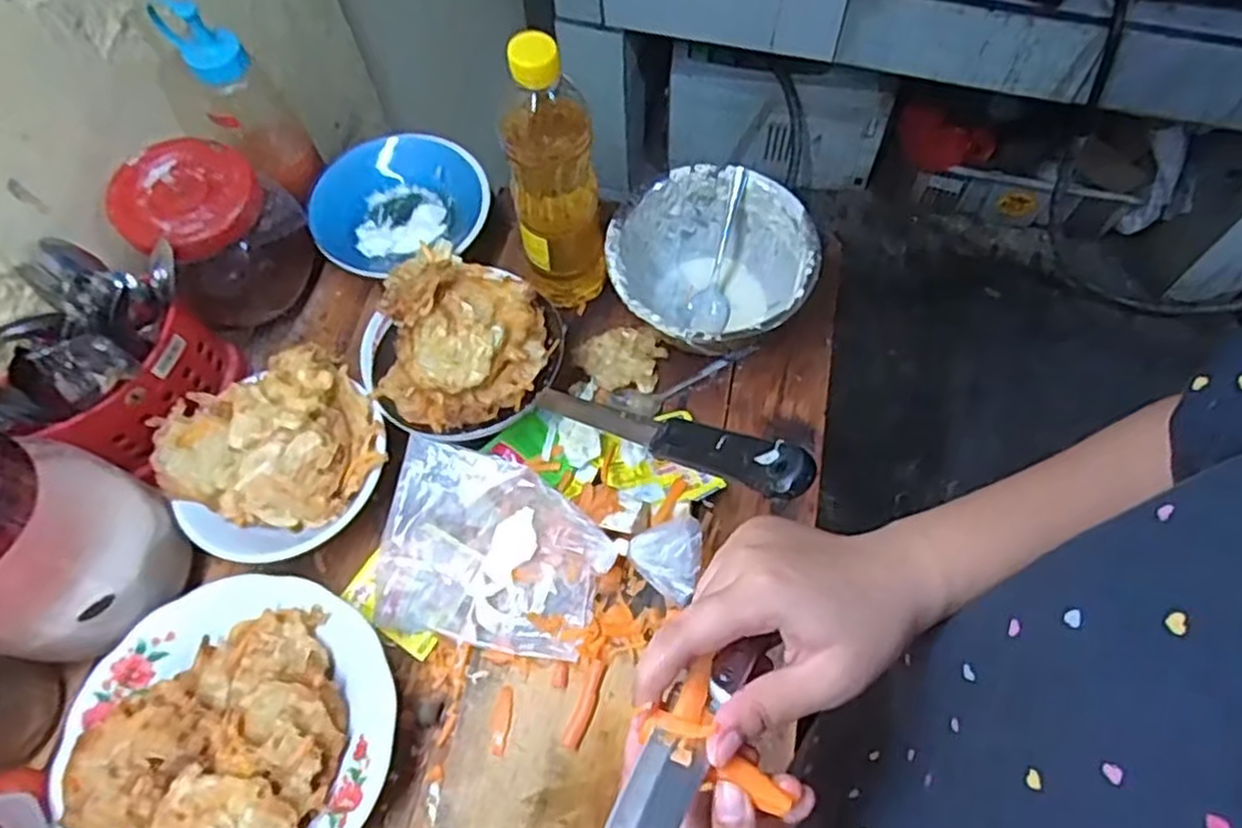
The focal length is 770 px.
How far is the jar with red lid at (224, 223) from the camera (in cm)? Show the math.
Edge pixels: (142, 151), (299, 307)
Physical size ≈ 18.3 cm
Size in the image = √((299 − 142)² + (307 − 151)²) = 221 px
Distance = focal length × physical size / size in the image = 770 × 18.3 / 221 = 63.8 cm
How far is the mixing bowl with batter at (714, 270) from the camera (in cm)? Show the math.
Edge pixels: (605, 258), (822, 258)
Physical size ≈ 18.9 cm
Size in the image = 822 − 605 = 217 px
Distance = focal length × physical size / size in the image = 770 × 18.9 / 217 = 67.1 cm
